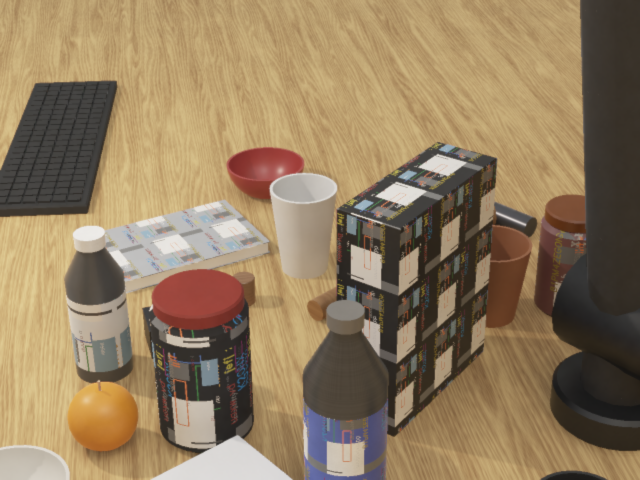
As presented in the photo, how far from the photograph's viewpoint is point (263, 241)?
4.564ft

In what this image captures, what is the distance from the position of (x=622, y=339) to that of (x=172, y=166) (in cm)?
77.7

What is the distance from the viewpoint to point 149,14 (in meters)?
2.189

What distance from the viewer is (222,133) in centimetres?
170.7

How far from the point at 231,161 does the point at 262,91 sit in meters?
0.341

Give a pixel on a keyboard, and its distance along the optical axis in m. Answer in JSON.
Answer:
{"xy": [57, 149], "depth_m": 1.623}

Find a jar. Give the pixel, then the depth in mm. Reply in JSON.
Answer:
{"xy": [202, 359], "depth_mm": 1017}

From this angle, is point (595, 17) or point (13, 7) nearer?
point (595, 17)

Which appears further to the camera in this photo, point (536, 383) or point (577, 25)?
point (577, 25)

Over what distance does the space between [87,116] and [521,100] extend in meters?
0.665

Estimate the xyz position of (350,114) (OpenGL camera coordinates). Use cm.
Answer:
(4.6, 19.1, -176.5)

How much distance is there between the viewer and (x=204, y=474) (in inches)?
39.03

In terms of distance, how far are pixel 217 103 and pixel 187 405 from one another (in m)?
0.847

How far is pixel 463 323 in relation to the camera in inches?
45.25

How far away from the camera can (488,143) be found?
166.8cm

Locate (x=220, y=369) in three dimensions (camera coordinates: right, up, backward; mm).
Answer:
(-88, -115, -1028)

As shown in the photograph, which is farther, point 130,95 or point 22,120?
point 130,95

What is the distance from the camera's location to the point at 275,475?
98.9 cm

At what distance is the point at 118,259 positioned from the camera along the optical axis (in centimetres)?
135.7
